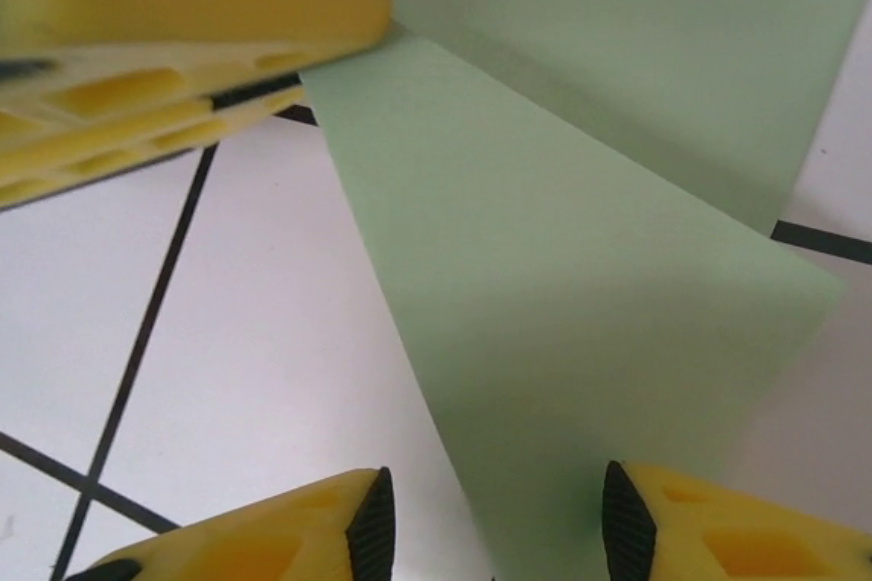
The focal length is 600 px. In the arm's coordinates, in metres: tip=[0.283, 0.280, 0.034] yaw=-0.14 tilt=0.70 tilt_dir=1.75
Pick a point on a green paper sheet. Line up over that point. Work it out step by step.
Green paper sheet: pixel (681, 31)
Spot straight below the gripper: (527, 481)
Error right in the picture ≈ 0.034 m
Error up in the picture ≈ 0.088 m
Picture right, in the arm's axes = (cos(yaw), sin(yaw)) = (cos(-0.14), sin(-0.14)) = (0.990, -0.140)
Picture up, in the arm's axes = (-sin(yaw), cos(yaw)) = (0.140, 0.990)
Move = error right · picture right + error up · picture up = 0.034 · (0.990, -0.140) + 0.088 · (0.140, 0.990) = (0.046, 0.082) m
Goal = tip + move = (0.283, 0.280) + (0.046, 0.082) = (0.329, 0.362) m
Distance to move = √(0.046² + 0.082²) = 0.094 m
Already lined up (within 0.02 m)? 0.094 ≥ 0.02, so no
